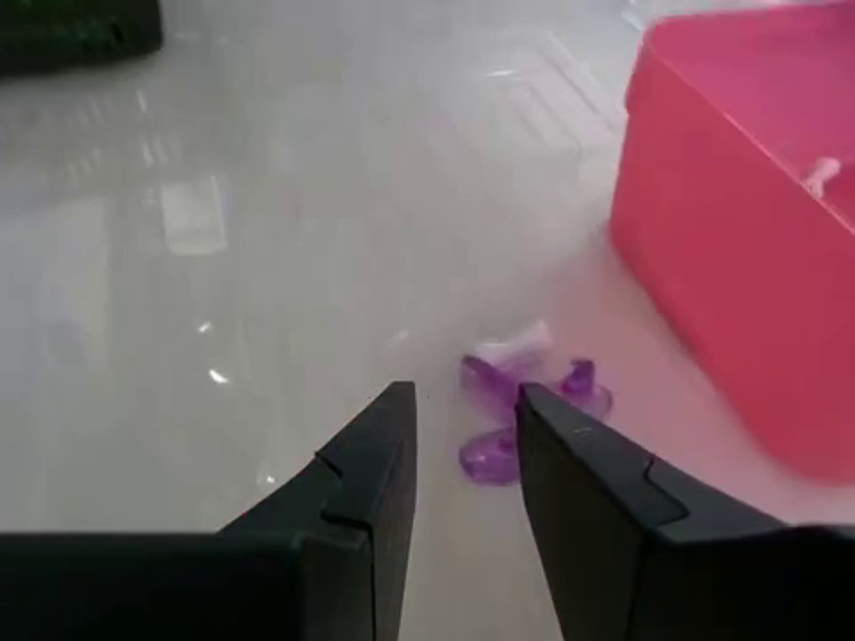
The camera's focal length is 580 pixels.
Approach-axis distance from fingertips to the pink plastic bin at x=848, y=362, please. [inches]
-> 0.4 in
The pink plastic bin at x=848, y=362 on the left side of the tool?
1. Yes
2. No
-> 2
